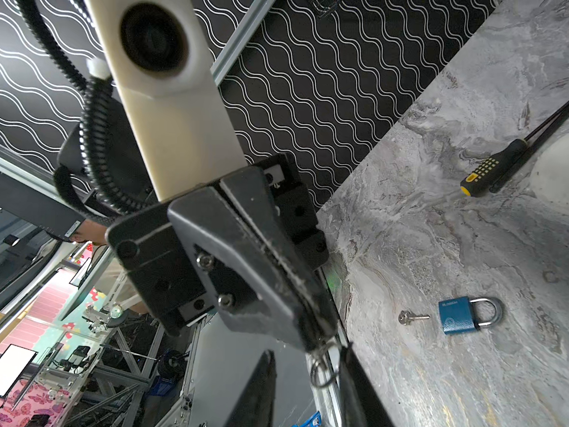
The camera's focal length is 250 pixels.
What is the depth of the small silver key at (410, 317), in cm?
32.0
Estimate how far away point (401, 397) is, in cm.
30.6
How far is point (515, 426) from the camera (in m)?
0.225
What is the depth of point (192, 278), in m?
0.129
